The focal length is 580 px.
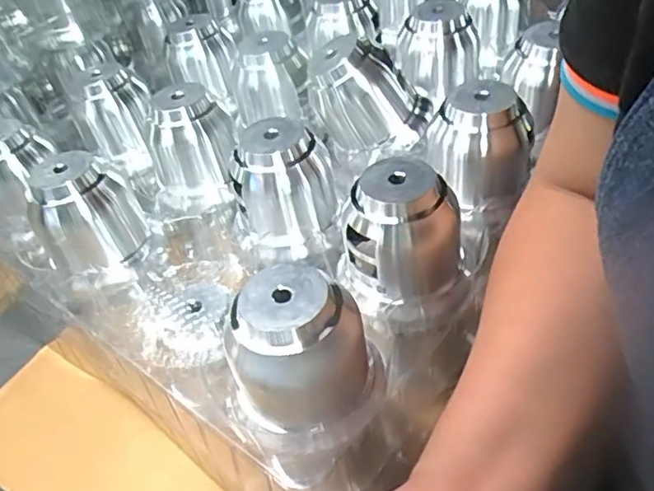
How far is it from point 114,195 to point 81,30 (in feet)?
0.970

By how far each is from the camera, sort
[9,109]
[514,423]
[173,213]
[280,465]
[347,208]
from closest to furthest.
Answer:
[514,423], [280,465], [347,208], [173,213], [9,109]

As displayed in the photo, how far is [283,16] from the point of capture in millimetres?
644

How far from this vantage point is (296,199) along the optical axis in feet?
1.314

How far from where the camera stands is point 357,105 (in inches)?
17.73

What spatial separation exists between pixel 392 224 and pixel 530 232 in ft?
0.254

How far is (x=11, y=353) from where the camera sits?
0.524 metres

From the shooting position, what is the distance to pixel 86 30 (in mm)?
639

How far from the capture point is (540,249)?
30.4 centimetres

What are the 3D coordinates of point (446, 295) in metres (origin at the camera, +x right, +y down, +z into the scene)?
(0.076, 0.032, 0.372)

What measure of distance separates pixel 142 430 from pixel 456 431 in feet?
0.868

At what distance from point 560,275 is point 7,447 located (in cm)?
41.1

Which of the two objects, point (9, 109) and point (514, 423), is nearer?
point (514, 423)

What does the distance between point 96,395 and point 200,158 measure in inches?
8.30

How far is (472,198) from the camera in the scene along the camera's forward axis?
0.424 meters

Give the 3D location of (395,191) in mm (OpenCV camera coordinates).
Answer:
(41, -32, 344)

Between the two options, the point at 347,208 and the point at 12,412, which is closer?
the point at 347,208

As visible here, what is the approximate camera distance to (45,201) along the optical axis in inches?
16.10

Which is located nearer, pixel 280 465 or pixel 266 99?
pixel 280 465

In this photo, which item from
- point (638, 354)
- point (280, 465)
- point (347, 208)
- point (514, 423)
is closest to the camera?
point (638, 354)

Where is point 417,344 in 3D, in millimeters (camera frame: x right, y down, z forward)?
(60, 66, 383)

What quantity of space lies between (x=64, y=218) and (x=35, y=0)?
1.031 ft

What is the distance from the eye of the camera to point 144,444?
42.9 centimetres
